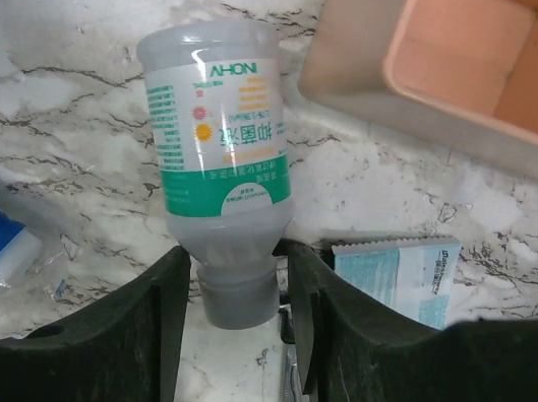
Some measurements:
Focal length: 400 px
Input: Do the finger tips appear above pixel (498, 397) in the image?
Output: yes
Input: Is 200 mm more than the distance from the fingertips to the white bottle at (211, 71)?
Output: yes
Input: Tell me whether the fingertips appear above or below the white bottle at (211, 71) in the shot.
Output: below
